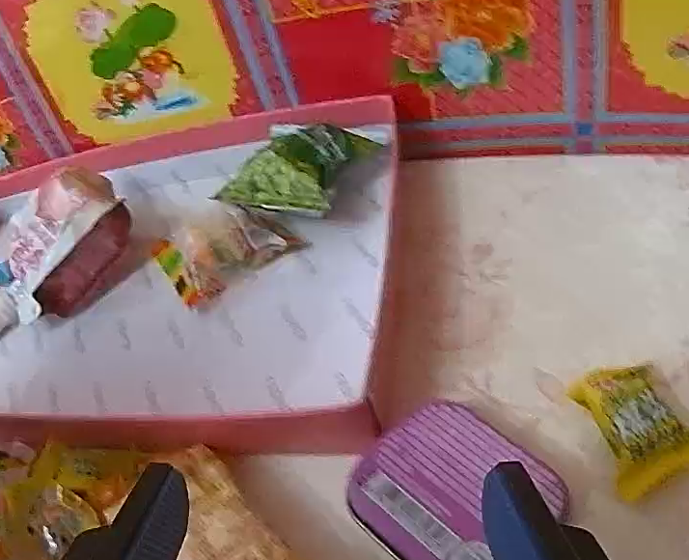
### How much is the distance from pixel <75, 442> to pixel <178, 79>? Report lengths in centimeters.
approximately 18.9 cm

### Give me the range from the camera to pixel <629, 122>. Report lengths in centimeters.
approximately 26.2 cm

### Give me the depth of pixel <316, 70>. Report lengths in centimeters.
approximately 27.6 cm

